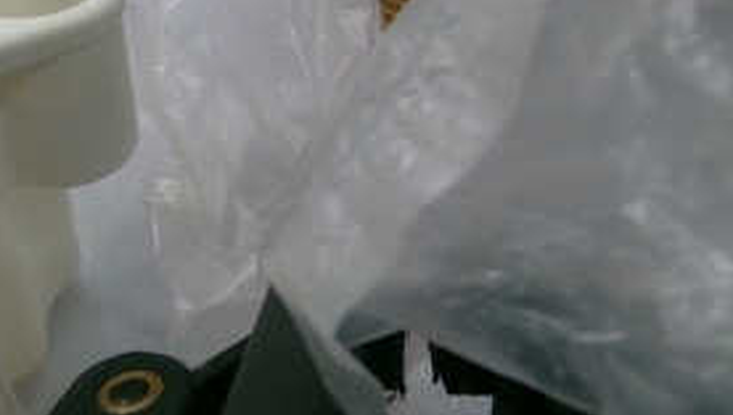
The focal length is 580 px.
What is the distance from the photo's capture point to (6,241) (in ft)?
0.273

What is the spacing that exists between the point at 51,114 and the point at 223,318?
57mm

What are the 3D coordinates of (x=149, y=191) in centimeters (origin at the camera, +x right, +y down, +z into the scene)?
(-5.2, -0.4, 13.5)

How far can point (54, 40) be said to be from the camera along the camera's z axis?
0.059 meters

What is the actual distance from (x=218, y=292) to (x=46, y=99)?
0.199ft

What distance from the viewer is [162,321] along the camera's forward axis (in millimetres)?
111

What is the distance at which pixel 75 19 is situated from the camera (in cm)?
6.0

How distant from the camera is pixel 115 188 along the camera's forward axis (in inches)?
5.25

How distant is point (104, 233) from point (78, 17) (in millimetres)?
76

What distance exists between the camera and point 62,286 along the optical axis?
121mm

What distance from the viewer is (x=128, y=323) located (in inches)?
4.70

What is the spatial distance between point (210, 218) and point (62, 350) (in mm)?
41

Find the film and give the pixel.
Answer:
(607, 159)

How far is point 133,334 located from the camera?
0.118 metres

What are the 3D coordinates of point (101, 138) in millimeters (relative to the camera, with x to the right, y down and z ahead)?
(-34, -9, 72)
